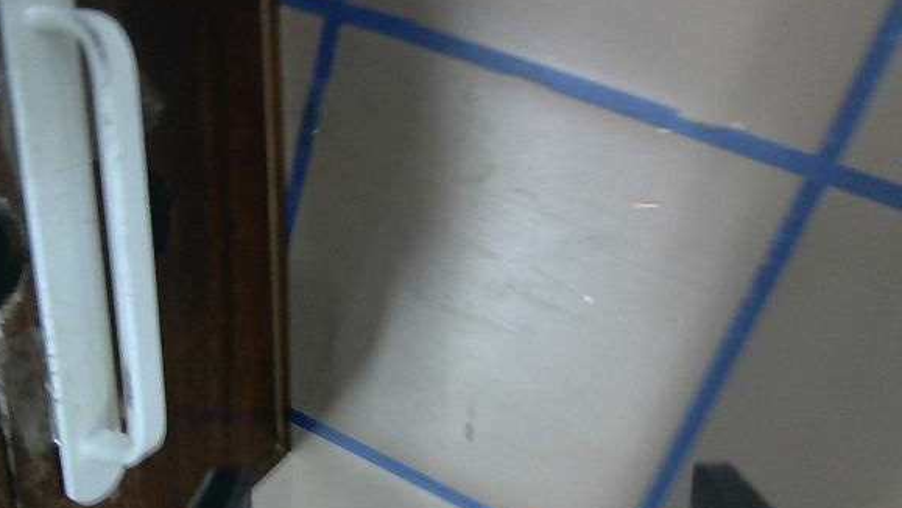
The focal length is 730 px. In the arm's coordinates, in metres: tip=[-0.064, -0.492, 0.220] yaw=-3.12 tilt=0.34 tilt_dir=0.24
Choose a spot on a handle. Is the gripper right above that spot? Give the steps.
Handle: pixel (45, 30)
Spot straight below the gripper: (595, 266)
Offset right in the picture ≈ -0.158 m
Offset up in the picture ≈ 0.104 m
Picture right, in the arm's axes = (cos(yaw), sin(yaw)) = (cos(-3.12), sin(-3.12)) = (-1.000, -0.022)
Picture up, in the arm's axes = (-sin(yaw), cos(yaw)) = (0.022, -1.000)
Move = offset right × picture right + offset up × picture up = -0.158 × (-1.000, -0.022) + 0.104 × (0.022, -1.000) = (0.160, -0.101) m
Target = tip + move = (-0.064, -0.492) + (0.160, -0.101) = (0.096, -0.593) m
Distance to move = √(0.160² + (-0.101)²) = 0.189 m
Lined up (within 0.02 m)? 0.189 ≥ 0.02, so no
